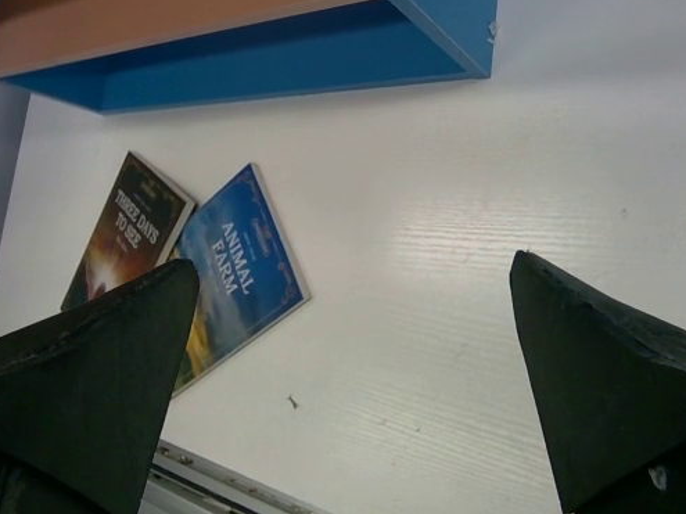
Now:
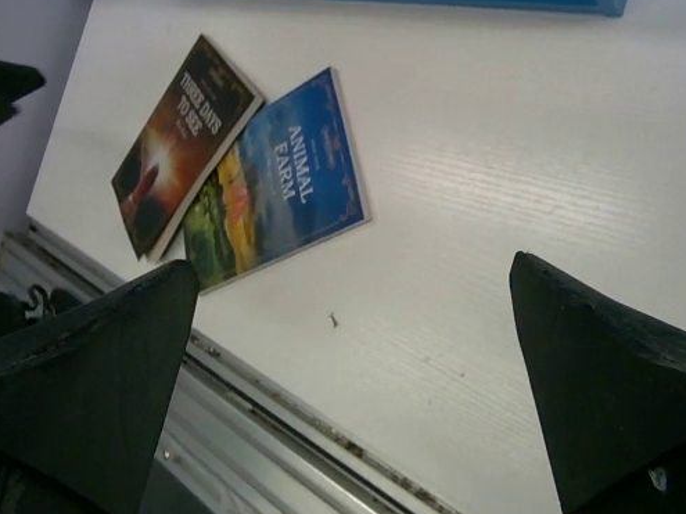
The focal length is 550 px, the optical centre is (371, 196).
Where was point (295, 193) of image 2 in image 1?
[237, 286]
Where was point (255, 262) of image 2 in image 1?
[210, 360]
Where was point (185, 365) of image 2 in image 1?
[158, 479]
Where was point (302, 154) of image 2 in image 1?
[238, 248]
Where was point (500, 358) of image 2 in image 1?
[449, 405]
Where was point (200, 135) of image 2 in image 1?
[140, 246]
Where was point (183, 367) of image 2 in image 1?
[156, 481]
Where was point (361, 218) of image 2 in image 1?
[300, 298]
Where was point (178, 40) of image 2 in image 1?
[108, 161]
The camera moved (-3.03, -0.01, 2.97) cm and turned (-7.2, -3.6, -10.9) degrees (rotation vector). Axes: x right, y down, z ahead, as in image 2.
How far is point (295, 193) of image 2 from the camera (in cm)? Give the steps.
Same point in image 1: (237, 286)
Lens distortion: small
Without the rotation = (237, 286) rotated by (7.2, 3.6, 10.9) degrees = (266, 193)
Shift in x = 266 - 295 = -29 px
Pixels from centre = 266 - 371 = -105 px
Depth = (focal length * move right - pixels from centre * move ahead) / shift = (550 * (-3.03) - (-105) * 2.97) / (-29) = (-1666.5 - (-311.85)) / (-29) = -1354.65 / (-29) = 46.7 cm
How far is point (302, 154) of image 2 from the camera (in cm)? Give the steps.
Same point in image 1: (238, 248)
Lens distortion: small
Without the rotation = (238, 248) rotated by (7.2, 3.6, 10.9) degrees = (273, 156)
Shift in x = 273 - 302 = -29 px
Pixels from centre = 273 - 371 = -98 px
Depth = (focal length * move right - pixels from centre * move ahead) / shift = (550 * (-3.03) - (-98) * 2.97) / (-29) = (-1666.5 - (-291.06)) / (-29) = -1375.44 / (-29) = 47.4 cm
